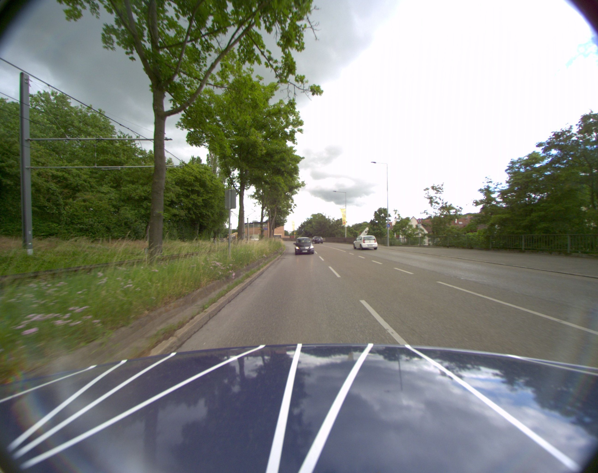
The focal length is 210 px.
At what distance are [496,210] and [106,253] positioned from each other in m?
31.6

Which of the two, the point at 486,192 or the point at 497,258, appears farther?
the point at 486,192

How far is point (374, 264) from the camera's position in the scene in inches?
471

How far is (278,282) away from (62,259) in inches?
582

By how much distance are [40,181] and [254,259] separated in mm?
16566

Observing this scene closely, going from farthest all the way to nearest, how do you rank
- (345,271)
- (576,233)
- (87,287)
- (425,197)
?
(425,197) > (576,233) > (345,271) > (87,287)

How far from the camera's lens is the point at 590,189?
1219cm

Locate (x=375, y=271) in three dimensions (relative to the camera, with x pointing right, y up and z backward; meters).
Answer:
(3.53, -1.50, -9.76)

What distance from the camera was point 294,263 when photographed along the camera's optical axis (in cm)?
1386

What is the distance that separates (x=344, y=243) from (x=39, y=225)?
35469 millimetres

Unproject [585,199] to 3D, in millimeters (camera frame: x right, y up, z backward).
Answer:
(19563, 2657, -14373)

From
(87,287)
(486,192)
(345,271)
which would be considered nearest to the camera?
(87,287)

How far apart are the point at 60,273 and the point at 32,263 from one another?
1520mm

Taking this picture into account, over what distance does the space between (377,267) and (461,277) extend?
142 inches

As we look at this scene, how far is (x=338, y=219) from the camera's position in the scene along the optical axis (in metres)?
61.0

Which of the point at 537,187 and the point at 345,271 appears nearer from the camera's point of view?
the point at 345,271

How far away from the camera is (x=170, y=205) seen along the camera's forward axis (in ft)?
99.6

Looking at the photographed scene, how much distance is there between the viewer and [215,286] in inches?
229

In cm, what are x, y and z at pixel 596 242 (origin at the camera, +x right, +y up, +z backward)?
(1445, -16, -1023)

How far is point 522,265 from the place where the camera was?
31.2ft

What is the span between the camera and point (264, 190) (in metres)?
22.6

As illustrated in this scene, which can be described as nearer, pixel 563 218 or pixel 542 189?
pixel 563 218

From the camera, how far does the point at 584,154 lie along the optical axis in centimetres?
1105
